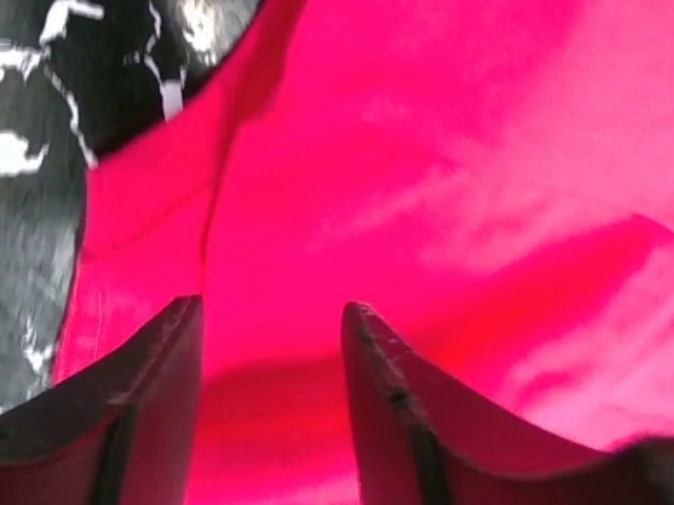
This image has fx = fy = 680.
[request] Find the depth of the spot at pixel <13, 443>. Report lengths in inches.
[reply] ~2.7 inches
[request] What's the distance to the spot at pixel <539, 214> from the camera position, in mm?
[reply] ~212 millimetres
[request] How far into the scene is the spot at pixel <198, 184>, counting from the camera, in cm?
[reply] ~16.5 centimetres
